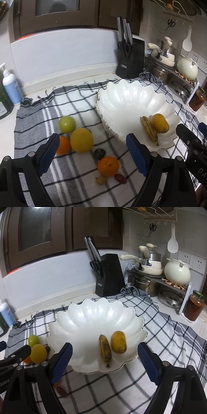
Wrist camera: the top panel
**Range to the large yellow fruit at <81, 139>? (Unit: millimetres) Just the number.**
203

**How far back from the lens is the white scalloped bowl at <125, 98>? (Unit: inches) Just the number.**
13.9

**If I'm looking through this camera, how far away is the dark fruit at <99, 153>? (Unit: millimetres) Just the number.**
209

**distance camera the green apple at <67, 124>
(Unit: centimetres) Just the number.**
23.9

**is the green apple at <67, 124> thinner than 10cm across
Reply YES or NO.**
YES

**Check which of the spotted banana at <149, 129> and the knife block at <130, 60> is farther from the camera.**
knife block

